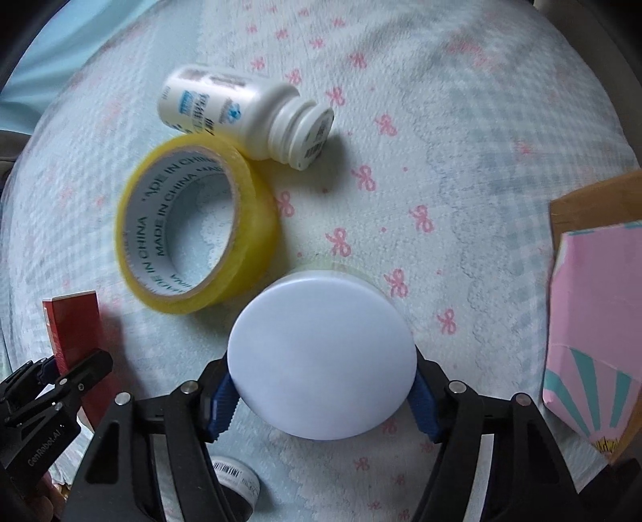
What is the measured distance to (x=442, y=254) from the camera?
127mm

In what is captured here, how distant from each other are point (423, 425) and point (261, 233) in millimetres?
106

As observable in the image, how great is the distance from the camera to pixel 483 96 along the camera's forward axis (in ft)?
0.378

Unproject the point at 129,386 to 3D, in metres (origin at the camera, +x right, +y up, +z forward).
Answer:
(-0.170, -0.099, 0.151)

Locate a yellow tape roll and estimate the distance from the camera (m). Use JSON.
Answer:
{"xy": [196, 232], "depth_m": 0.142}

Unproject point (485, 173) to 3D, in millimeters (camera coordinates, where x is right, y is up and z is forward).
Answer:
(103, 63, 121)

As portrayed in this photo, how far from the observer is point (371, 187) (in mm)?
129

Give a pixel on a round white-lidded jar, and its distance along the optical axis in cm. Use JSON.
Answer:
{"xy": [322, 354], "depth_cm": 7.9}

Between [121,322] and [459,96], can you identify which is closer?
[459,96]

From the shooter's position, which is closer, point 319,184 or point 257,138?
point 257,138

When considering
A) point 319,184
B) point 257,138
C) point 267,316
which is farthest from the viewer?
point 319,184

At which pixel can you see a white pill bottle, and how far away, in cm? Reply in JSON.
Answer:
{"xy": [244, 114], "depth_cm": 9.5}

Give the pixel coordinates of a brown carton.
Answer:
[594,206]

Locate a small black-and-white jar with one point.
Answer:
(236, 484)

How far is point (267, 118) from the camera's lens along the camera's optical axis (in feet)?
0.322

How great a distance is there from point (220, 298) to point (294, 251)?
48 millimetres

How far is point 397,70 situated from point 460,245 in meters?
0.128

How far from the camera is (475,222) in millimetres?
124

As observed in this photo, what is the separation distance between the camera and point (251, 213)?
102 millimetres

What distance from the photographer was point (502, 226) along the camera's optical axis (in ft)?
0.400

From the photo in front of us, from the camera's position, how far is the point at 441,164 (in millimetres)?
124

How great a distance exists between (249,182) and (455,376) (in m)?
0.158
